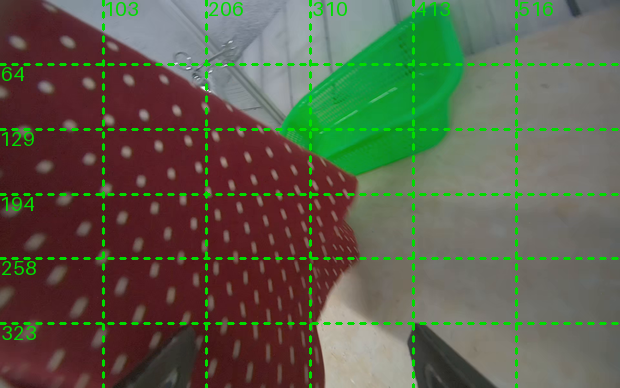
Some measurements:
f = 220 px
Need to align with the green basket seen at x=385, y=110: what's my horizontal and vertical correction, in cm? 15.5 to the right / 4.3 up
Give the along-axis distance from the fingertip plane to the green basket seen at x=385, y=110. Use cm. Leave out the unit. 39.9
